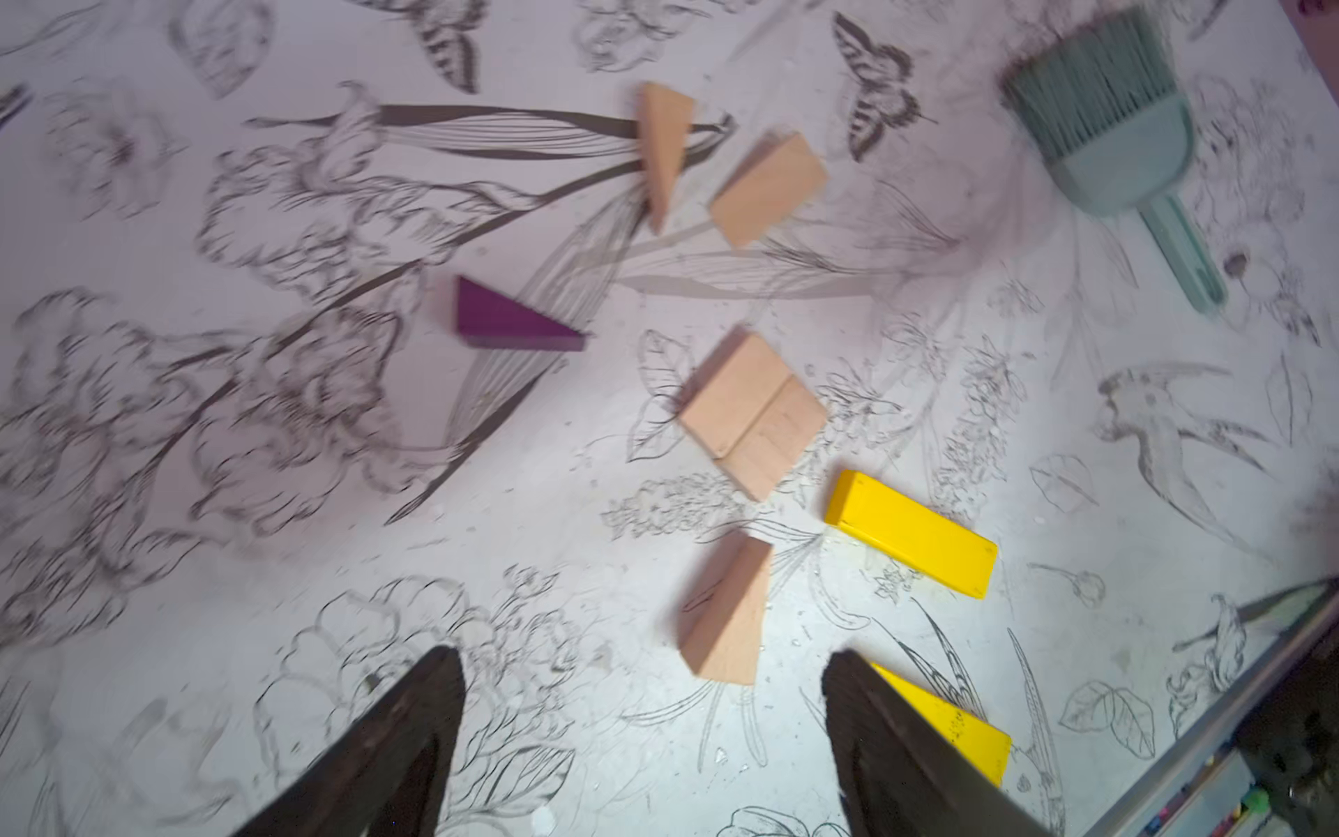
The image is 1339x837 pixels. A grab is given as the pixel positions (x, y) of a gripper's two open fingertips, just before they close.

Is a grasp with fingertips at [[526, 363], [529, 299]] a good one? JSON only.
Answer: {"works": true}

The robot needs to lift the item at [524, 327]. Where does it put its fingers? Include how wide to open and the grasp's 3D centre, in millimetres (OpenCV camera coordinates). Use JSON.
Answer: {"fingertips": [[525, 373], [529, 289]], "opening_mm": 40, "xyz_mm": [-60, -37, 234]}

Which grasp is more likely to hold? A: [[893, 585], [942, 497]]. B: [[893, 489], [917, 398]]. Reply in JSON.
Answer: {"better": "A", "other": "finger_hits_object"}

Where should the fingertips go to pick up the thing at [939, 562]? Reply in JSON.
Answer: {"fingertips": [[888, 582], [918, 488]]}

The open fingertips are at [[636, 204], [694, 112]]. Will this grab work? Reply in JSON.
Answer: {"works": false, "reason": "slips"}

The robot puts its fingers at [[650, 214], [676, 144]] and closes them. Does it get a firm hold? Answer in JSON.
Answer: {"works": false, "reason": "too_narrow"}

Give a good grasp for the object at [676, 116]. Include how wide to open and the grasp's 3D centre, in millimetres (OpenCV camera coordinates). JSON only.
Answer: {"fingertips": [[626, 174], [701, 167]], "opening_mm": 42, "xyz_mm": [9, -122, 256]}

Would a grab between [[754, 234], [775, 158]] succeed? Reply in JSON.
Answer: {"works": false, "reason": "finger_hits_object"}

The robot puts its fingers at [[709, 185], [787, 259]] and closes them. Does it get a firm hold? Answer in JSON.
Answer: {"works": false, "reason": "slips"}

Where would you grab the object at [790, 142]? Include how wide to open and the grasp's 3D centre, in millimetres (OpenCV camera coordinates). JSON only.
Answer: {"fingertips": [[739, 155], [792, 236]], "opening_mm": 52, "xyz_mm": [67, -114, 266]}

